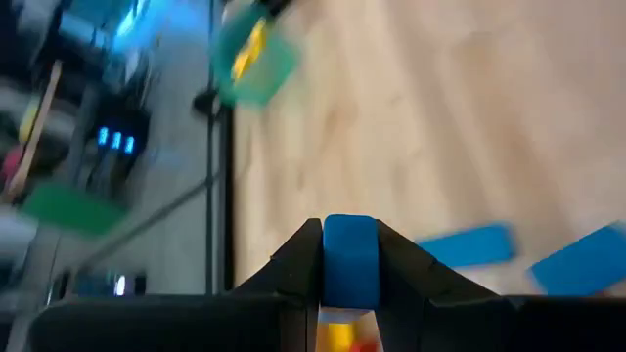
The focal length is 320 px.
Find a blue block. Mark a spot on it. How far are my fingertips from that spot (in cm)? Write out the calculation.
Where the fingertips would meet: at (345, 234), depth ≈ 11.0 cm
Blue block: at (476, 245), depth ≈ 25.6 cm
Forward = object depth − fingertip depth = 25.6 − 11.0 = 14.6 cm
Right of the fingertips ≈ 12.1 cm
Down from the fingertips ≈ 3.5 cm
Straight-line distance = √(forward² + right² + down²) = √(14.6² + 12.1² + 3.5²) = 19.3 cm
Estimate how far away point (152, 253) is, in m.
2.571
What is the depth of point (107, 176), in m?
3.377
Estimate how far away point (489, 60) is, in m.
0.307
